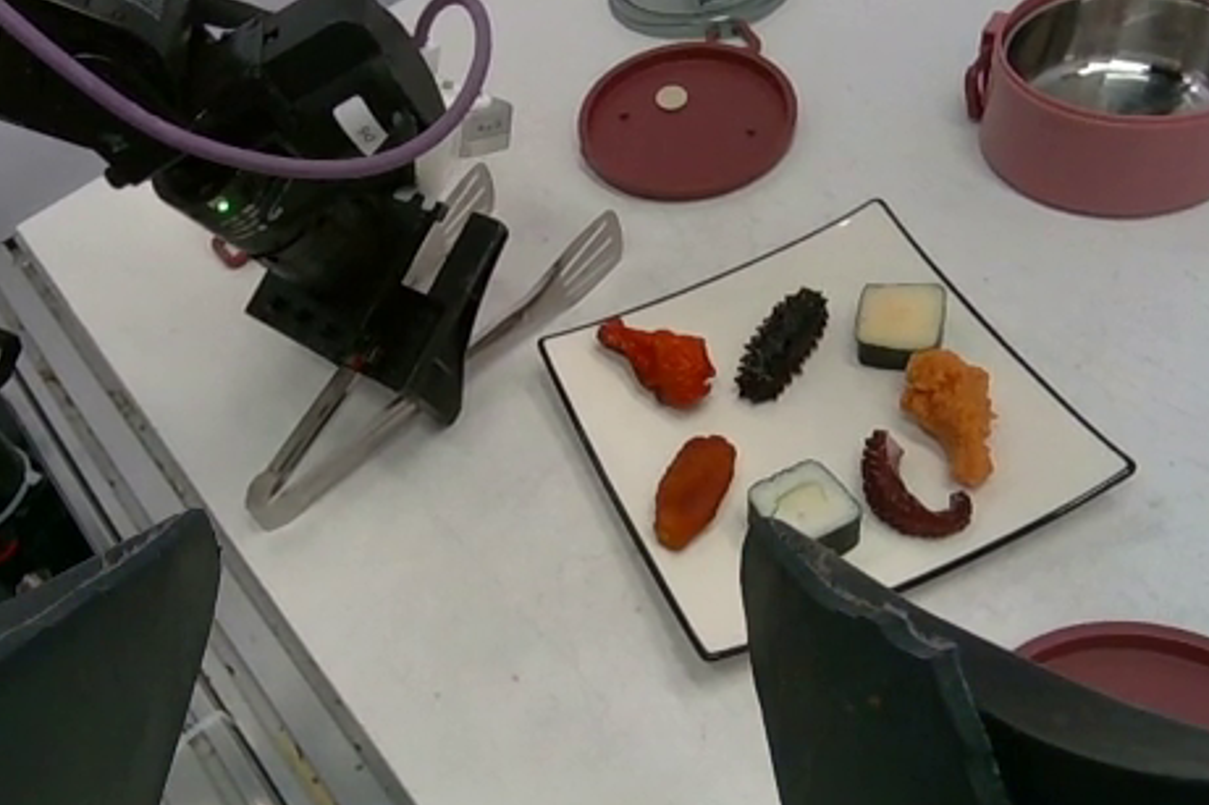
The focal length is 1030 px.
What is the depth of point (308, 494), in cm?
57.1
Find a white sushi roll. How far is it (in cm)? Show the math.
Location: (801, 494)
Endpoints: (766, 479), (862, 523)
Size in pixels = √((862 - 766)² + (523 - 479)²) = 106 px
Physical size ≈ 4.7 cm
Depth = focal length × physical size / size in pixels = 1030 × 4.7 / 106 = 45.7 cm
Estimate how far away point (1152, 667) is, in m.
0.420
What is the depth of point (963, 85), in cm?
66.7
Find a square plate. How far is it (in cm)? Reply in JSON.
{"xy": [1058, 462], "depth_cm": 47.0}
